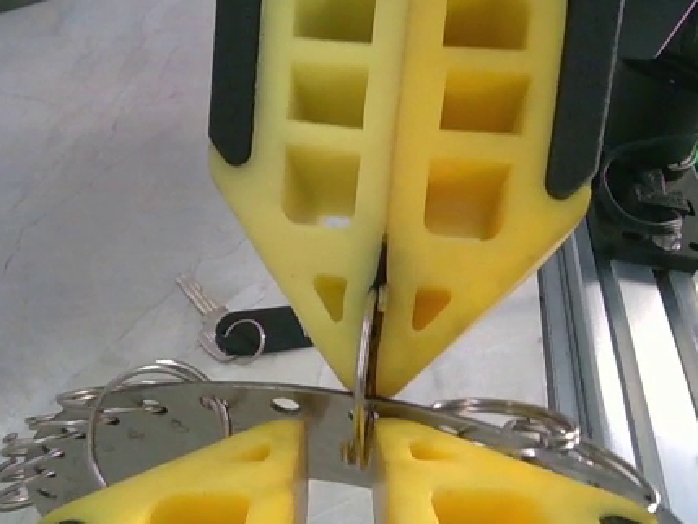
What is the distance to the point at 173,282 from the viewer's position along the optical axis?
287 mm

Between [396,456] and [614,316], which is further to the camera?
[614,316]

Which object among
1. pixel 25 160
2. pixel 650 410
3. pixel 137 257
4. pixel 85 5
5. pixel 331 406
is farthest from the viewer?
pixel 85 5

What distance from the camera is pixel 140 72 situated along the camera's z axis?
0.41 meters

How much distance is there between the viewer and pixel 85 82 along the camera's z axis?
39.9 cm

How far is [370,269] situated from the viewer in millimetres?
84

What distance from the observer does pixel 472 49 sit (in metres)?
0.08

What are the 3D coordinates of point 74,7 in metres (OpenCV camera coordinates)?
(-0.213, -0.196, 0.473)

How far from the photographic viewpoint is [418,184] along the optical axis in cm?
8.2

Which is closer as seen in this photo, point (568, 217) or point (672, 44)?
point (568, 217)

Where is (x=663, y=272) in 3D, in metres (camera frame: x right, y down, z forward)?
(0.162, 0.005, 0.333)

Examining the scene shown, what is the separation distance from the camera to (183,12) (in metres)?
0.49

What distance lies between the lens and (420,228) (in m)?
0.08

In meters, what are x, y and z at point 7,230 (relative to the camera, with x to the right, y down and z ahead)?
(-0.162, -0.015, 0.297)

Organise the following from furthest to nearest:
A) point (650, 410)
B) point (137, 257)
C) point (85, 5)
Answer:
point (85, 5)
point (137, 257)
point (650, 410)

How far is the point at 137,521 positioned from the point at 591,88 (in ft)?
0.24

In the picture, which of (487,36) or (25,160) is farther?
(25,160)

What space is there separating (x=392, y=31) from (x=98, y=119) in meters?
0.33

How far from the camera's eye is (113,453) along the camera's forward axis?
0.394 ft

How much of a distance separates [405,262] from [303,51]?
31 millimetres

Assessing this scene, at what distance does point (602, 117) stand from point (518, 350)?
0.21m

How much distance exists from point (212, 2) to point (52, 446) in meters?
0.46

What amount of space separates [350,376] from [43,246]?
25.0cm
